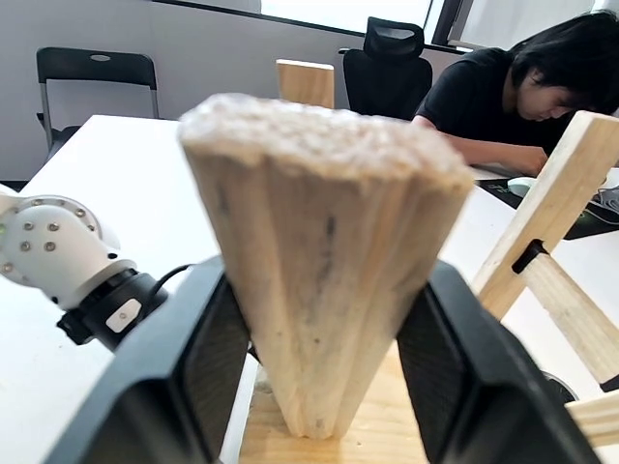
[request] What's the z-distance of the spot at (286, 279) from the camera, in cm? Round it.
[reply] Approximately 6 centimetres
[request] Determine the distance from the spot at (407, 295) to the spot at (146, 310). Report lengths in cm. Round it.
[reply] Approximately 19 centimetres
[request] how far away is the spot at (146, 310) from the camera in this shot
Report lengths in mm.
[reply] Approximately 198 millimetres
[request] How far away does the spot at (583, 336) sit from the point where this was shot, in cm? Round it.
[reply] Approximately 14 centimetres
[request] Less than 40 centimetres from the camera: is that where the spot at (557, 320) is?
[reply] Yes
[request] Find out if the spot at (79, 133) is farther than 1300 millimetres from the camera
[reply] No
